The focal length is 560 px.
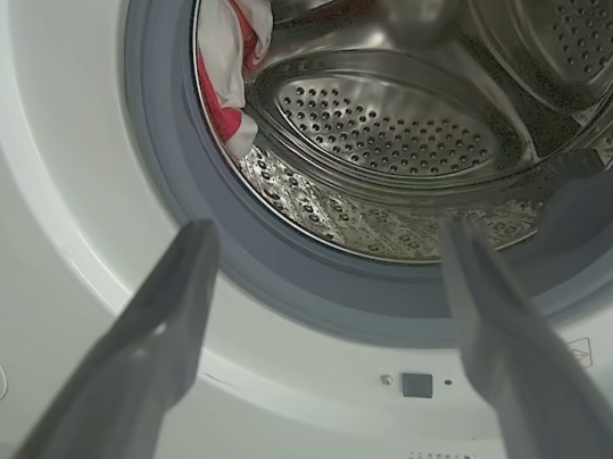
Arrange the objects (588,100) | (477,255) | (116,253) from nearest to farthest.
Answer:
(477,255), (116,253), (588,100)

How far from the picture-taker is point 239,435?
18.02 inches

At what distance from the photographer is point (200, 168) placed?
383 millimetres

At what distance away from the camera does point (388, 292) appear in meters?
0.411

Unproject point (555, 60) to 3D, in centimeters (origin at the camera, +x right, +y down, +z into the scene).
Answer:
(27.9, -19.0, 60.4)

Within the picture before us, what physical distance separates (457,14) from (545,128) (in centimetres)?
17.6

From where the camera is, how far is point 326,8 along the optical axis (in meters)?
0.658

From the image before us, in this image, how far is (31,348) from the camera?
0.452m

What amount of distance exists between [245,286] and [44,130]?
0.543ft

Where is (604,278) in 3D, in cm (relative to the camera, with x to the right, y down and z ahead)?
(18.4, 3.1, 33.8)

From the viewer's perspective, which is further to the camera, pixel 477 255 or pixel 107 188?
pixel 107 188

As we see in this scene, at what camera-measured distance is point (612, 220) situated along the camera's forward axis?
1.100ft

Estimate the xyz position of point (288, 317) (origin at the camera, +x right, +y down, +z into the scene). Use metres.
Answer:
(-0.014, 0.063, 0.410)

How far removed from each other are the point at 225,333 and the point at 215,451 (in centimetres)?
11.9

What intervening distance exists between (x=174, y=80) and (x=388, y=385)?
0.870 ft

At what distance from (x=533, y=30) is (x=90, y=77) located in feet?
1.570

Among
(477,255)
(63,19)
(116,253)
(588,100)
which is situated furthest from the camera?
(588,100)

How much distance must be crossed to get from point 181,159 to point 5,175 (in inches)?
4.50

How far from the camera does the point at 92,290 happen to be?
404 millimetres

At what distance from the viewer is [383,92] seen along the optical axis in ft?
2.301

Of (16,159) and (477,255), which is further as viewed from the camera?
(16,159)

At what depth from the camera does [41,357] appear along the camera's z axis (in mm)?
456

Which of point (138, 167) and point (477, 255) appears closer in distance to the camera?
point (477, 255)
